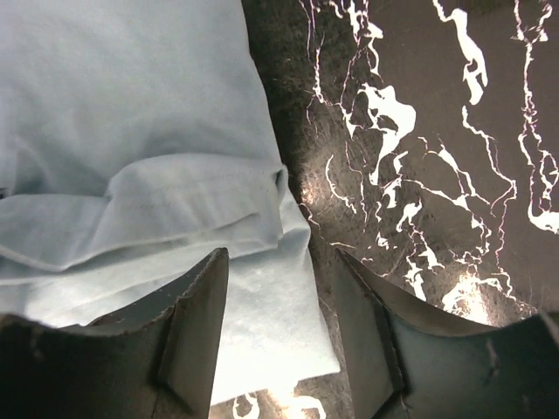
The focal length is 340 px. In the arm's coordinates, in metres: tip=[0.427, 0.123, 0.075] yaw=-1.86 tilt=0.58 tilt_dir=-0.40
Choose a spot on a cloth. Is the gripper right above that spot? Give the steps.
Cloth: at (141, 163)
Going straight down, the gripper lands at: (275, 232)
Offset right in the image ≈ -0.064 m
Offset up in the image ≈ 0.038 m
Image right, in the arm's axes = (cos(yaw), sin(yaw)) = (cos(-1.86), sin(-1.86)) = (-0.285, -0.958)
Image up, in the arm's axes = (-sin(yaw), cos(yaw)) = (0.958, -0.285)
Move = offset right × image right + offset up × image up = -0.064 × (-0.285, -0.958) + 0.038 × (0.958, -0.285) = (0.055, 0.050) m
Goal = tip + move = (0.427, 0.123) + (0.055, 0.050) = (0.482, 0.173) m
Length of the move = √(0.055² + 0.050²) = 0.074 m
Lined up (within 0.02 m)? 0.074 ≥ 0.02, so no
